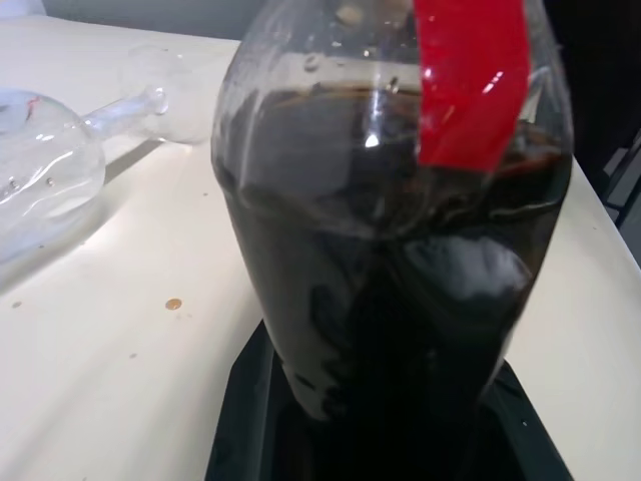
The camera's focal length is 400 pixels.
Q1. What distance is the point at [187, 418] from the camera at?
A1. 5.0 in.

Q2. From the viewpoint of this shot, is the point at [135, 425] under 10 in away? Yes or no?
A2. Yes.

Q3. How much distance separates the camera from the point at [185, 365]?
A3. 5.7 in.

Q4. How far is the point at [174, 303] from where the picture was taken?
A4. 6.6 in.

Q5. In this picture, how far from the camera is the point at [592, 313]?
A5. 6.8 in.

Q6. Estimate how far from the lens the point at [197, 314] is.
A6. 6.4 in.

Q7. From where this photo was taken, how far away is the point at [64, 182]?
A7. 6.8 in.

